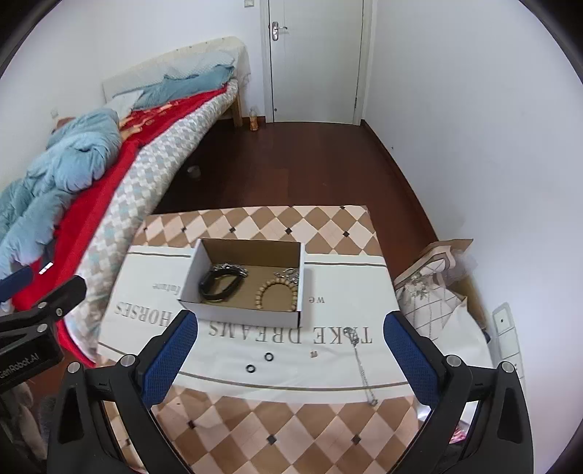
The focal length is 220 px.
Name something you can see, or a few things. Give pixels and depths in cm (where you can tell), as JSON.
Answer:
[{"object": "cardboard box", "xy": [244, 281], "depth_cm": 39.6}, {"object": "beaded bracelet", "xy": [275, 295]}, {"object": "black bracelet", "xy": [219, 284]}, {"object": "silver necklace", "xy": [359, 361]}]

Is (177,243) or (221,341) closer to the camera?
(221,341)

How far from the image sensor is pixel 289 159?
58.80 inches

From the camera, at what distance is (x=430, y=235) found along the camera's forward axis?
994mm

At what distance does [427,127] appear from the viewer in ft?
2.952

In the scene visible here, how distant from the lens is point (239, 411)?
25.6 cm

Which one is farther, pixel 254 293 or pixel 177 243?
pixel 177 243

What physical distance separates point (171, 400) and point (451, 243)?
85.8 centimetres

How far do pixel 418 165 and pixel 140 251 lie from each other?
1.340 metres

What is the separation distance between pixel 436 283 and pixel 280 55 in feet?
6.697

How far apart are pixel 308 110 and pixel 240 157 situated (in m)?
0.925

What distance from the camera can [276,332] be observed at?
337 millimetres

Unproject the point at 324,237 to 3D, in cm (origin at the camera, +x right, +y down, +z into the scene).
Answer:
(7.1, -2.0, 45.8)

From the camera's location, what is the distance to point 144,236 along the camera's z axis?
0.466 metres

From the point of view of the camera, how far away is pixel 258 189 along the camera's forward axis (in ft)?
4.209

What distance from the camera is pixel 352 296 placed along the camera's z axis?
14.77 inches

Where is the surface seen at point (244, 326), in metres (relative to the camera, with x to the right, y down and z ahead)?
(-0.074, 0.128, 0.343)

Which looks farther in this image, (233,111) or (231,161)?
(233,111)
